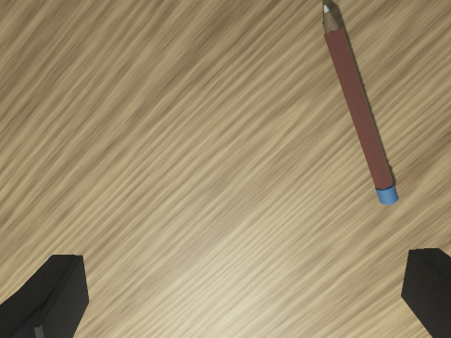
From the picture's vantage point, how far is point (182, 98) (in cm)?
18.3

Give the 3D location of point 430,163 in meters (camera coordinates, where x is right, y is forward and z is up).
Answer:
(0.111, 0.202, 0.003)

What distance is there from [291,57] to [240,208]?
3.32 inches

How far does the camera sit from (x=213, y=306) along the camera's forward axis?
0.224 meters

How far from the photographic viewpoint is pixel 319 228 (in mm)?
211

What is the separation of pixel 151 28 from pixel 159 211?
3.77 inches

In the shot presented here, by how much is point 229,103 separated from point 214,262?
0.307 feet

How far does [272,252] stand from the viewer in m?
0.214

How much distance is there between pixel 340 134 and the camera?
19.4 centimetres

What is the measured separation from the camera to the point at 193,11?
0.559 feet

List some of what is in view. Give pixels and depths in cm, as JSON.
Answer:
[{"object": "pencil", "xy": [358, 107], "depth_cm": 18.1}]

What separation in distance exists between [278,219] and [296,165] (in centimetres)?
3.3

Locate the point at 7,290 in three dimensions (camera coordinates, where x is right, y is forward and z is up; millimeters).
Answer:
(-129, 213, -72)

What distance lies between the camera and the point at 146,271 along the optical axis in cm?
21.4

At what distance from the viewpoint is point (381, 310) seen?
23.2 centimetres
